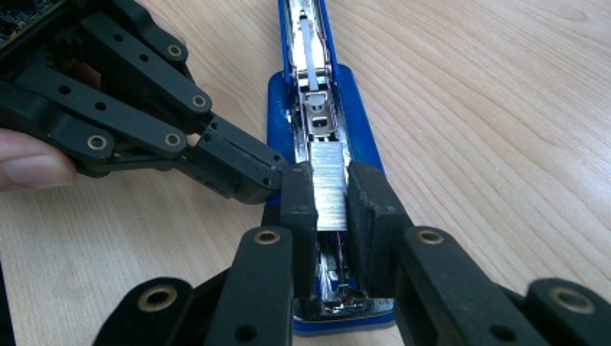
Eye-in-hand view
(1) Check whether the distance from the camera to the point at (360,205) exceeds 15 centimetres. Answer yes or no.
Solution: no
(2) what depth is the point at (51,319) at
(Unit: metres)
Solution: 0.136 metres
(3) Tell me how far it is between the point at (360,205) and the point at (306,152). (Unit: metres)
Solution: 0.058 metres
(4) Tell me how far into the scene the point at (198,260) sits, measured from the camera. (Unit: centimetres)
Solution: 14.3 centimetres
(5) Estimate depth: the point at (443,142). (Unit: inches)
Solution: 6.4 inches
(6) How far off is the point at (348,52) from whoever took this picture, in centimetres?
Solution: 19.6 centimetres
